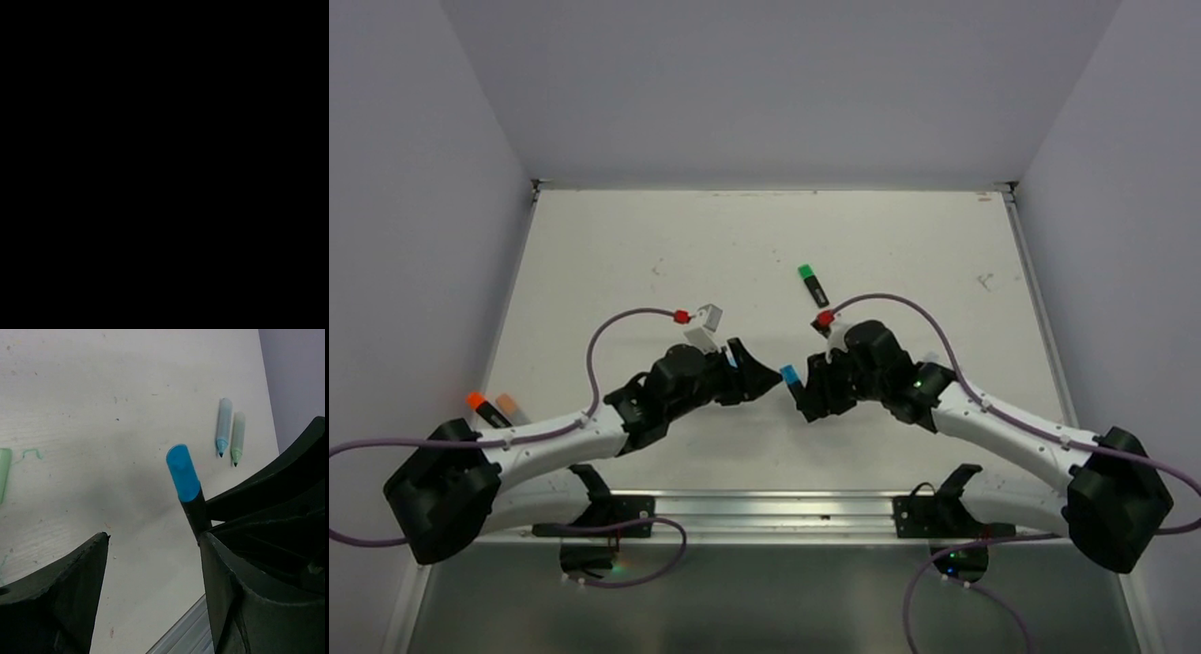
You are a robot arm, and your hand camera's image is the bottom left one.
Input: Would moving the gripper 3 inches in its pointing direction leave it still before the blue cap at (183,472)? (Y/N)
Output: N
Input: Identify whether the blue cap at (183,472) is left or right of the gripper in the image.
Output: right
